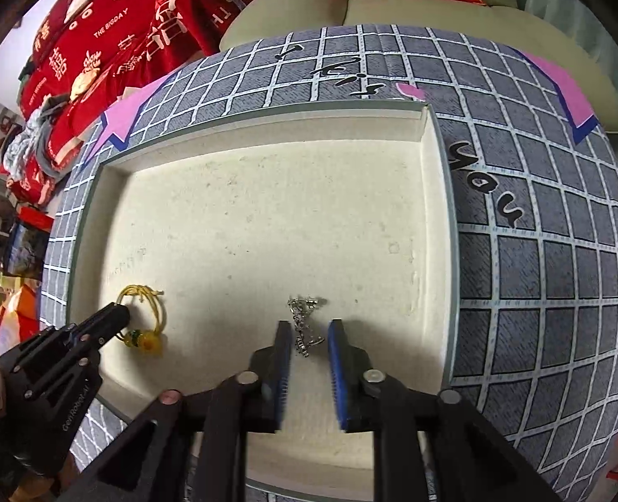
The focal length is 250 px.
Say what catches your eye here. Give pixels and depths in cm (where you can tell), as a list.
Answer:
- tray (273, 214): 15.5 cm
- small silver chain (304, 324)

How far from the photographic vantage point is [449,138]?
143mm

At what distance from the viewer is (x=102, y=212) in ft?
0.64

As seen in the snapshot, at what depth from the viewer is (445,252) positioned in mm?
104

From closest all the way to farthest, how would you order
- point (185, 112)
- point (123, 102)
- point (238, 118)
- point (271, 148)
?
point (238, 118) < point (271, 148) < point (185, 112) < point (123, 102)

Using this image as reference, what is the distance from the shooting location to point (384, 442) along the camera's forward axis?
47 millimetres

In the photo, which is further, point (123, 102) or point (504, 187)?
point (123, 102)

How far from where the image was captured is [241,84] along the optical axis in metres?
0.20

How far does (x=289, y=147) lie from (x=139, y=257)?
5.81 inches

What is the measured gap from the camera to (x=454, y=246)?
9.9 centimetres

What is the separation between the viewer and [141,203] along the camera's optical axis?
0.630ft

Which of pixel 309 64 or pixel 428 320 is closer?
pixel 428 320

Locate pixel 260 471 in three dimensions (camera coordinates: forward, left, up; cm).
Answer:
(10.4, 2.8, -12.6)

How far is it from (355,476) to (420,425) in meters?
0.09

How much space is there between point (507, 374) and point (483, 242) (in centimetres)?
8.1

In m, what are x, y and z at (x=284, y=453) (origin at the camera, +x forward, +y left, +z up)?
(0.118, 0.015, -0.122)

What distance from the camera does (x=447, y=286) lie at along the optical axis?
98 mm

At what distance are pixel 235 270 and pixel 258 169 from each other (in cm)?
7.1
